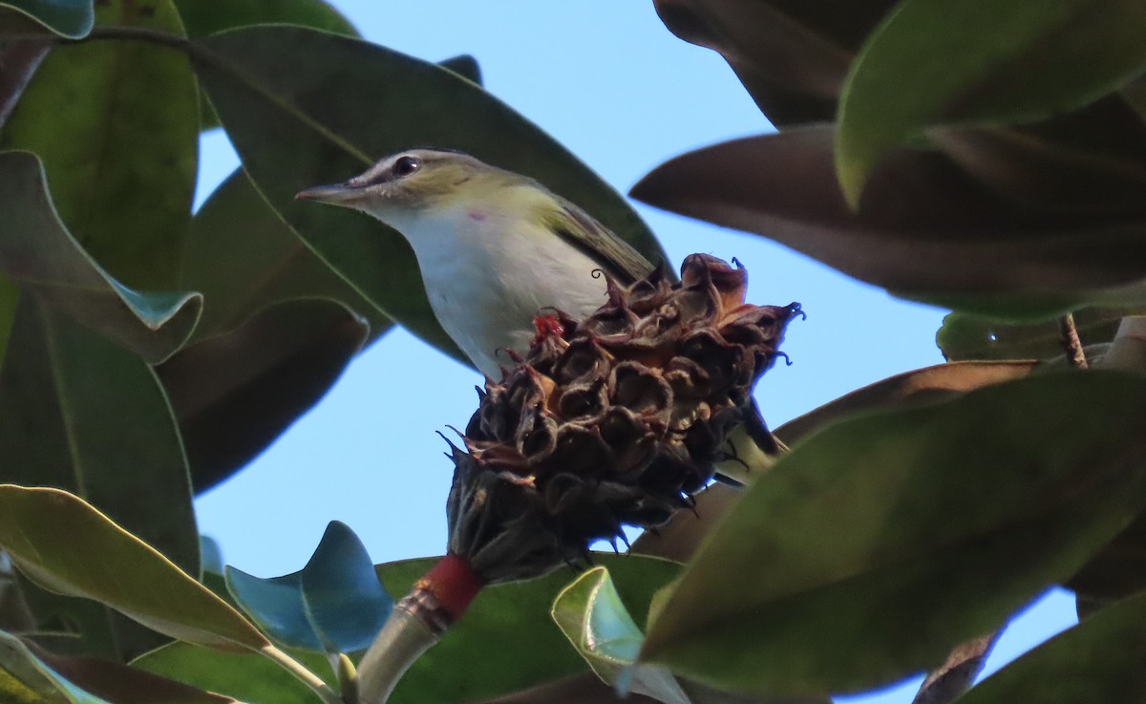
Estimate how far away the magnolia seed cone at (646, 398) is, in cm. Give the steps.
Edge pixels: (453, 469), (804, 313)
Physical size ≈ 6.9 cm
Size in pixels = sqrt((804 - 453)^2 + (469 - 313)^2) = 384 px
Focal length ≈ 19730 px
Depth = focal length * physical size / size in pixels = 19730 * 6.9 / 384 = 354.5 cm
